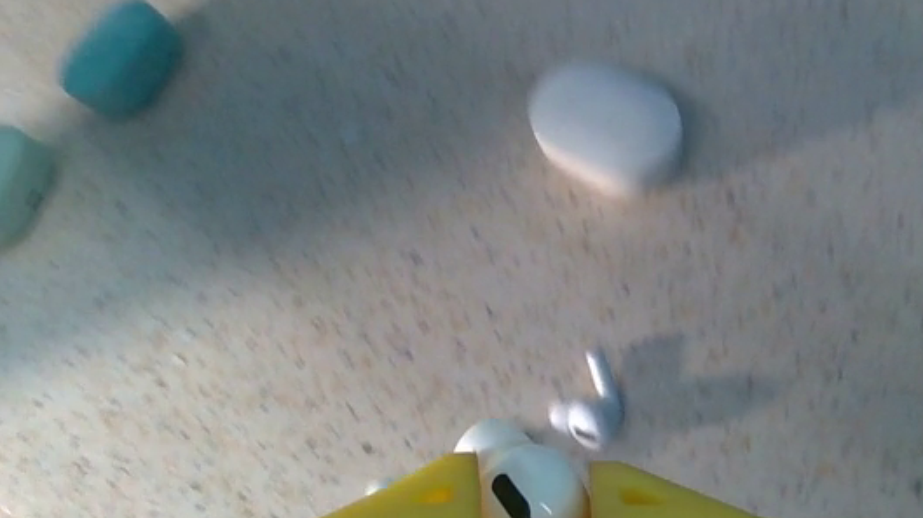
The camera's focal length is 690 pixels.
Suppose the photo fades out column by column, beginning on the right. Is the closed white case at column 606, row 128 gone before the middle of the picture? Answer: Yes
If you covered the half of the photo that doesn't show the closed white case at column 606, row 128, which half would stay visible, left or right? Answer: Right
